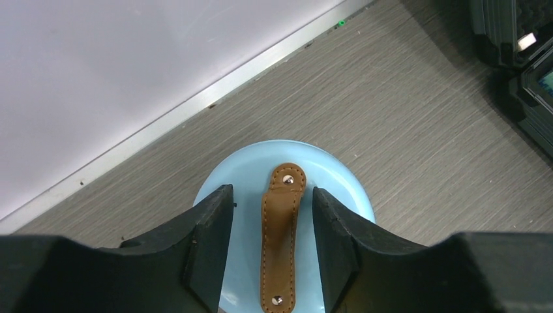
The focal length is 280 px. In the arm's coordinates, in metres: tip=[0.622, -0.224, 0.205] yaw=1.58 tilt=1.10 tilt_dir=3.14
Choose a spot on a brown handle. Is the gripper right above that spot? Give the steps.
Brown handle: at (280, 241)
Spot straight below the gripper: (271, 192)
Error right in the picture ~ 0.005 m
Error up in the picture ~ -0.025 m
Picture right, in the arm's axes = (cos(yaw), sin(yaw)) = (cos(1.58), sin(1.58)) = (-0.009, 1.000)
Picture up, in the arm's axes = (-sin(yaw), cos(yaw)) = (-1.000, -0.009)
Move = error right * picture right + error up * picture up = 0.005 * (-0.009, 1.000) + (-0.025) * (-1.000, -0.009) = (0.025, 0.005) m
New position = tip + move = (0.622, -0.224) + (0.025, 0.005) = (0.647, -0.219) m
Length of the move = sqrt(0.025**2 + 0.005**2) = 0.025 m
Lined up (within 0.02 m)? 0.025 >= 0.02, so no
